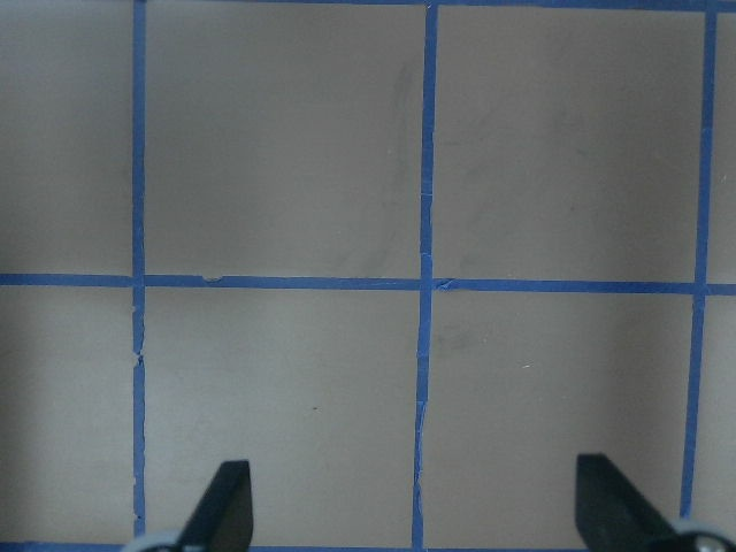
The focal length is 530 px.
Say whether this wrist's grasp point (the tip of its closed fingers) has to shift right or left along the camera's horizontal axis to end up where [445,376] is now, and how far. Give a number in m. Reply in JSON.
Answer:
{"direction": "right", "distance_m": 0.053}

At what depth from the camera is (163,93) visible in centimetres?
44.1

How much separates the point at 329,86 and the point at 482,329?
9.49 inches

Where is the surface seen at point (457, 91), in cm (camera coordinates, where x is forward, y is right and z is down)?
(44.4, 7.3, -15.5)

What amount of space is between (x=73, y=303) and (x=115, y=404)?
0.306ft

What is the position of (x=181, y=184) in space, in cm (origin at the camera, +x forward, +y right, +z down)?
(44.6, -15.8, -7.8)

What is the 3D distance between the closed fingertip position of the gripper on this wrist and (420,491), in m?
0.334

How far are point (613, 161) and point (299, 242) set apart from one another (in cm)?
27.3

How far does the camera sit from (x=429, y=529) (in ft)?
1.538

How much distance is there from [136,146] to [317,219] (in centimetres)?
16.2

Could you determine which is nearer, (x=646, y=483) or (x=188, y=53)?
(x=188, y=53)

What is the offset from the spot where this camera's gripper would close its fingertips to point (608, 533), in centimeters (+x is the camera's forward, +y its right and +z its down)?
(-3.6, 4.4, 0.2)

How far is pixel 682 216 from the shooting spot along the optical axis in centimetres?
45.3

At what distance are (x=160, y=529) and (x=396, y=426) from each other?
0.225 metres

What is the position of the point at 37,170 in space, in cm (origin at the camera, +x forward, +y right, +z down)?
(44.4, -27.7, -8.9)

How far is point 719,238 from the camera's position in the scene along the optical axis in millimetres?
455

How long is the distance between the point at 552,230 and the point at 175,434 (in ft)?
1.203

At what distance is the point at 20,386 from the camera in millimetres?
455

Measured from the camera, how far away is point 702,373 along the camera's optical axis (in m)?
0.462

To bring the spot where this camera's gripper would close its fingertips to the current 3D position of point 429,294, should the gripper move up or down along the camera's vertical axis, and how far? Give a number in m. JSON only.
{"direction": "up", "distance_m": 0.043}

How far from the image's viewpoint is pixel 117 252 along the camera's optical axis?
1.473 feet

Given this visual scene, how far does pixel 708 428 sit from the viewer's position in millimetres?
466

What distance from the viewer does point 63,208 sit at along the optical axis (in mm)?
446
